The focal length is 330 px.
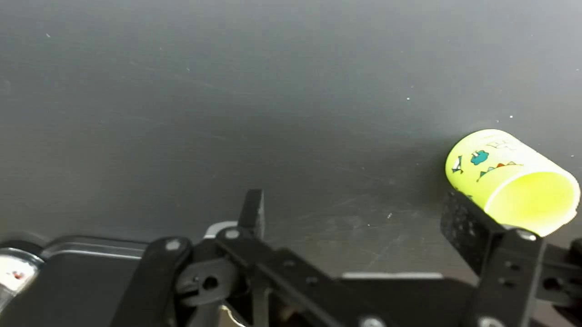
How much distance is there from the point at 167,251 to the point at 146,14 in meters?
0.306

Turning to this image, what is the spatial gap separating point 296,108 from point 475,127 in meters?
0.212

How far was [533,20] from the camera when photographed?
1.107ft

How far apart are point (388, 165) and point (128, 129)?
31.3 centimetres

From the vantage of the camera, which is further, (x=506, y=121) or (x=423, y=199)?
(x=423, y=199)

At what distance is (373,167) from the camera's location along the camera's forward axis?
41.6 cm

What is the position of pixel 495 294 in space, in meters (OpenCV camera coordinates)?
(0.049, 0.031, 0.080)

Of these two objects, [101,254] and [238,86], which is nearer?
[238,86]

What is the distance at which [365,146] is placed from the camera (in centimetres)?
40.1

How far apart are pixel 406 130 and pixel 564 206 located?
0.171m

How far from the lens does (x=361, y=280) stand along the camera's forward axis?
94 mm

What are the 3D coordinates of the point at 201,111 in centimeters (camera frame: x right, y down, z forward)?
(-10.3, -6.1, 37.7)

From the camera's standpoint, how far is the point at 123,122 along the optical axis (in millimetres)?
381

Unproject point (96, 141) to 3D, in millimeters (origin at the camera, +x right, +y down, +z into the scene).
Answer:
(-230, -27, 392)

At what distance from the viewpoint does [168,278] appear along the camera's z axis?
9.2 centimetres

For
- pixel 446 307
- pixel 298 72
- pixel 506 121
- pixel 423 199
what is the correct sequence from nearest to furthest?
1. pixel 446 307
2. pixel 298 72
3. pixel 506 121
4. pixel 423 199

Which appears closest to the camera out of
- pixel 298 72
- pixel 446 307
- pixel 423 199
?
pixel 446 307

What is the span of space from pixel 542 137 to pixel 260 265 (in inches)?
17.24

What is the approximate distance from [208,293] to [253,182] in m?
0.309

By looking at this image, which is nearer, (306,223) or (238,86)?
(238,86)

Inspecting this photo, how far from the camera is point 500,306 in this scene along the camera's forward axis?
7.5cm

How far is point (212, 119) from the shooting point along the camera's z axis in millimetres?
381

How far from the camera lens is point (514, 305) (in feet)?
0.249
